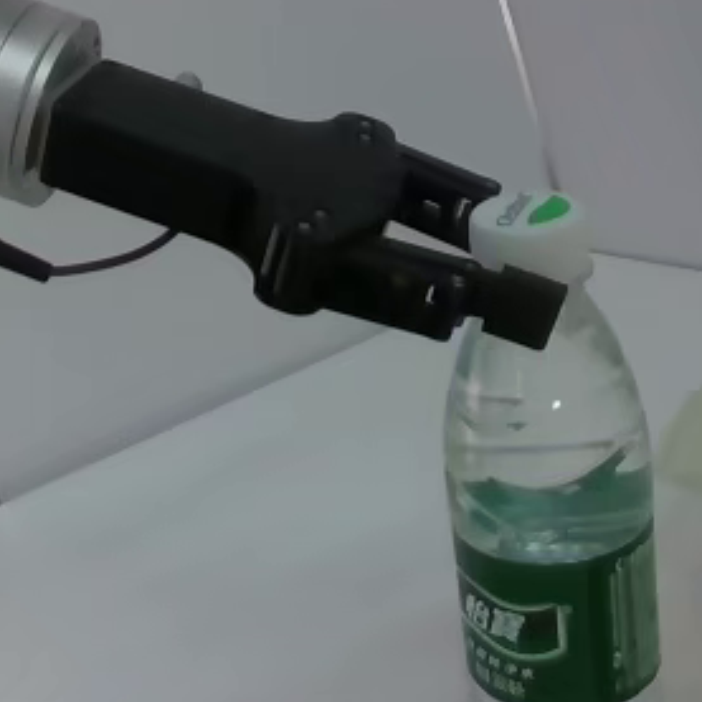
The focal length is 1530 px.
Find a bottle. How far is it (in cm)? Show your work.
Position in the image: (548, 459)
Endpoints: (450, 493), (650, 480)
Size in the image = sqrt((650 - 450)^2 + (493 - 480)^2) = 200 px
Actual size: about 5.8 cm
Distance from the camera = focal length * actual size / size in the image = 1530 * 5.8 / 200 = 44.4 cm
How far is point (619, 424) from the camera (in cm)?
44.1
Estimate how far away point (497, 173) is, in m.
0.98
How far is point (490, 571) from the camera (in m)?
0.46
